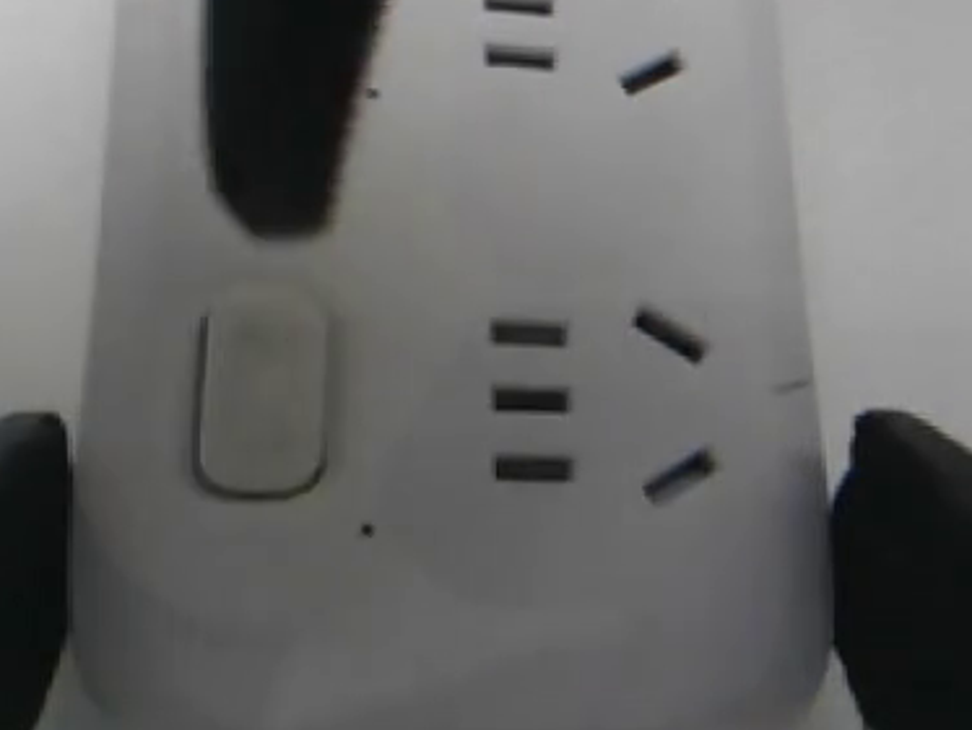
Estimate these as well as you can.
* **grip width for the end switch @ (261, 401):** 1.2 cm
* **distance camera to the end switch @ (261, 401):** 11.6 cm
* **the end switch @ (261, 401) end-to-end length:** 1.9 cm
